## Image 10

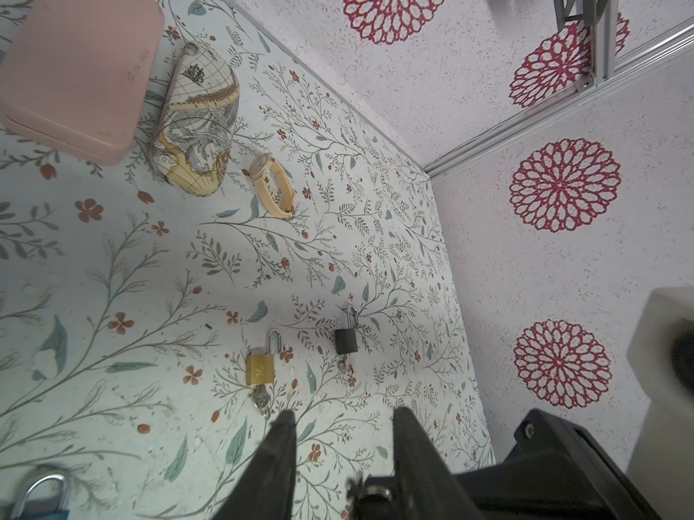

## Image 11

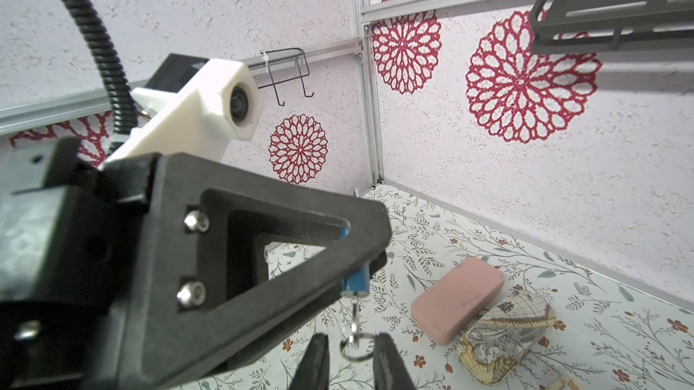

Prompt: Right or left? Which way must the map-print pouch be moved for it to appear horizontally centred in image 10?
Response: Right

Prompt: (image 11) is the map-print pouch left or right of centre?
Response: Right

